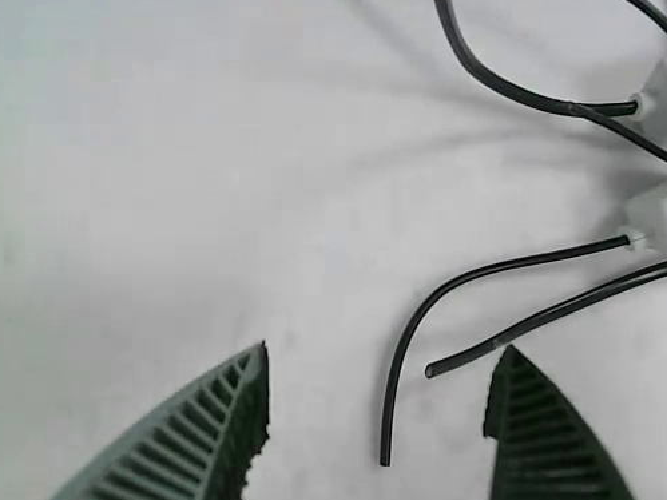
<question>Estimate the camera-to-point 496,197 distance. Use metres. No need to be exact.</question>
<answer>0.21 metres</answer>
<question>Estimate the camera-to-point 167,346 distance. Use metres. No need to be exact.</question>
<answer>0.19 metres</answer>
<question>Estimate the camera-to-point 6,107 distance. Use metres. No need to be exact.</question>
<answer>0.20 metres</answer>
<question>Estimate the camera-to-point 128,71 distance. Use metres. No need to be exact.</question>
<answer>0.21 metres</answer>
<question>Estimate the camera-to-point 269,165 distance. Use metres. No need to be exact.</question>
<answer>0.20 metres</answer>
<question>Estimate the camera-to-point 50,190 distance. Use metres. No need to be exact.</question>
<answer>0.19 metres</answer>
